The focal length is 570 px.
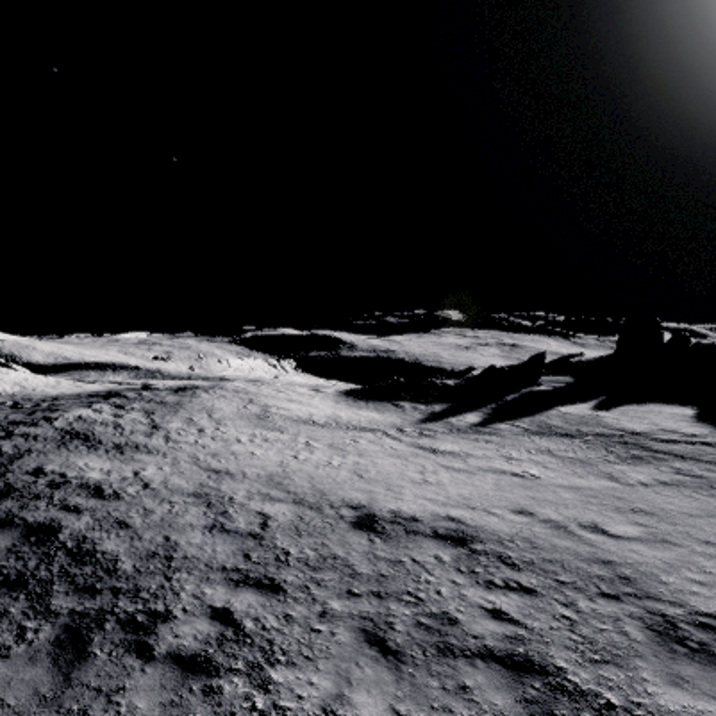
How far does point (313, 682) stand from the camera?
21.8 feet

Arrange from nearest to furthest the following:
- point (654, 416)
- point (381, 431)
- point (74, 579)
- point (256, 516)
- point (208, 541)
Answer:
point (74, 579) → point (208, 541) → point (256, 516) → point (381, 431) → point (654, 416)

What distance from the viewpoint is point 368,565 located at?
982 centimetres

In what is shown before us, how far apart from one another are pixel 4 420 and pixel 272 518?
15.1 m

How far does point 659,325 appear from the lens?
45.1 m

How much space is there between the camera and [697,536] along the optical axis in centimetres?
1165

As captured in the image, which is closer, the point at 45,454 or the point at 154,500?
the point at 154,500

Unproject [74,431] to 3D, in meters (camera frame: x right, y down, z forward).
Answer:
(-9.58, 2.58, 19.04)

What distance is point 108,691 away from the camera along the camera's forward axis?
21.0ft

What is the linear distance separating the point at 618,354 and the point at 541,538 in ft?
126

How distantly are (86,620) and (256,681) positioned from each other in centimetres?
293

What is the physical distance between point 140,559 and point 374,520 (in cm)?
478

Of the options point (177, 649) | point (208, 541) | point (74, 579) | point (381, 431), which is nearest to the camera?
point (177, 649)

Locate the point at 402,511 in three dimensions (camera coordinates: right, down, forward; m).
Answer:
(1.01, 3.56, 12.71)

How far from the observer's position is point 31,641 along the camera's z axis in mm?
7359

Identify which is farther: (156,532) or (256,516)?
(256,516)

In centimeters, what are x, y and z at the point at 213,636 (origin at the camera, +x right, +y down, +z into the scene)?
(-200, 388, 754)

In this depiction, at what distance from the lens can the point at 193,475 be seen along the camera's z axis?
49.1 ft

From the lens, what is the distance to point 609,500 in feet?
46.4

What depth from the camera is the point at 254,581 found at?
915 cm

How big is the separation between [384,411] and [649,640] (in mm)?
21340

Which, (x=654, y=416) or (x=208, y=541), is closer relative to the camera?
(x=208, y=541)

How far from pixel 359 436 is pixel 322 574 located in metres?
12.2
